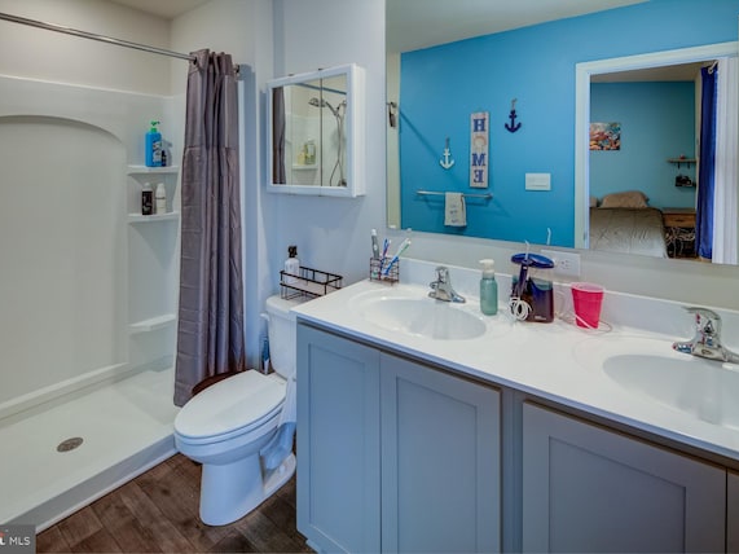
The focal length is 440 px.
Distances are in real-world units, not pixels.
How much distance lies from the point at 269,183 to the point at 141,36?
1.28 meters

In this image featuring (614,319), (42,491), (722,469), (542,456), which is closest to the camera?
(722,469)

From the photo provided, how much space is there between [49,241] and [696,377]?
111 inches

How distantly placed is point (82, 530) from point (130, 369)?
1166mm

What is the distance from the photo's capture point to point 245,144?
2219 mm

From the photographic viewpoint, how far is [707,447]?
786 mm

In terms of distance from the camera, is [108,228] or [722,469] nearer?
[722,469]

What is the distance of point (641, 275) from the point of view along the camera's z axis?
1.31 meters

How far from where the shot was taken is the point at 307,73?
1.96 m

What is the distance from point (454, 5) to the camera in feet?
5.17

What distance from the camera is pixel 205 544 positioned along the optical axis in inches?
63.3

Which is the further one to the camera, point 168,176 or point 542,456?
point 168,176

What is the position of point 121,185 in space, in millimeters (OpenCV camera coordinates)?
(-1452, -532, 2521)

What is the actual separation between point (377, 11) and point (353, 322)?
49.8 inches

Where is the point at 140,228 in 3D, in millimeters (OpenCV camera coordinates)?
(-1401, -296, 2641)

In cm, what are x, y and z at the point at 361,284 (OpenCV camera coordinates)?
(-3, 3, 181)

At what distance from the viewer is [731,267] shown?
1.18 meters

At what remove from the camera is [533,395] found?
0.99m

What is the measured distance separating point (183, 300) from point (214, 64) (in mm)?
1132

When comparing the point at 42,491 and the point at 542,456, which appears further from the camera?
the point at 42,491

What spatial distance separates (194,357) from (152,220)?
98 cm

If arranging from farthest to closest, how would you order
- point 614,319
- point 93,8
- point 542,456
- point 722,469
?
point 93,8, point 614,319, point 542,456, point 722,469

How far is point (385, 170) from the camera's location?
180 cm
